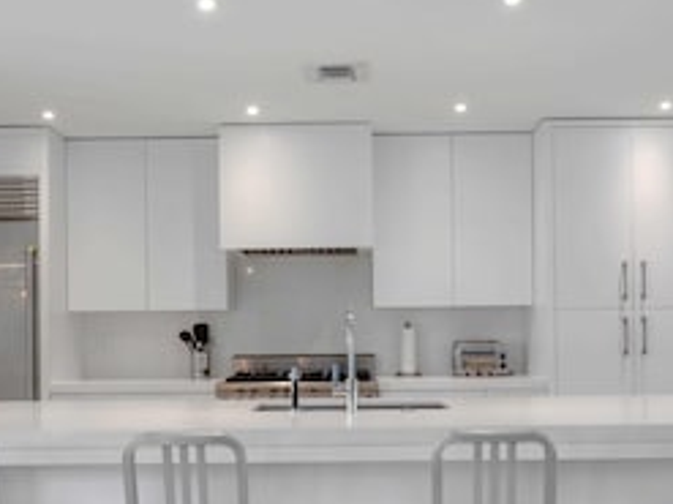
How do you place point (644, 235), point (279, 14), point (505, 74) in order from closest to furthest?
point (279, 14)
point (505, 74)
point (644, 235)

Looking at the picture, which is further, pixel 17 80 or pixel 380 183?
pixel 380 183

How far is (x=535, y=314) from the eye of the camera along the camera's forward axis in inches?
223

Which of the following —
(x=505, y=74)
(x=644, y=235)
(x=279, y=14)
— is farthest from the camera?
(x=644, y=235)

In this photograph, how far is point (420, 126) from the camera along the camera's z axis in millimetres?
5735

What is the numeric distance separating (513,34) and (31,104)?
2627mm

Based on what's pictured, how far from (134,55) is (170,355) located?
97.4 inches

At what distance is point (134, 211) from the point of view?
5.93 metres

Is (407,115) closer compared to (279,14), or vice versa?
(279,14)

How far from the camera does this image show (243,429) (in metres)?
2.83

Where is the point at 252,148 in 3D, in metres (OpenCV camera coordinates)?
(-0.48, -0.59, 5.64)

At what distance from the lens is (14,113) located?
5366mm

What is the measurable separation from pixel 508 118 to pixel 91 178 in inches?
99.3

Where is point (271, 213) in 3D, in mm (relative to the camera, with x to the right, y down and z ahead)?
(-373, -213, 5613)

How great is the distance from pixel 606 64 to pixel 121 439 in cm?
281

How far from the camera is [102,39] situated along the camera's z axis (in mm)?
4043

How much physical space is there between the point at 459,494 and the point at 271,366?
3131 millimetres

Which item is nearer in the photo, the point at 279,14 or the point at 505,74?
the point at 279,14

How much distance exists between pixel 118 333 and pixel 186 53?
8.33 ft

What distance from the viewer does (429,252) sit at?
577cm

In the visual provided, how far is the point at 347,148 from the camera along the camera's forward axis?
5622mm

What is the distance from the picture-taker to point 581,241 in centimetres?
546

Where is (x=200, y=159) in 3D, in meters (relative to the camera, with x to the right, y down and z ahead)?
(-0.82, -0.55, 5.94)
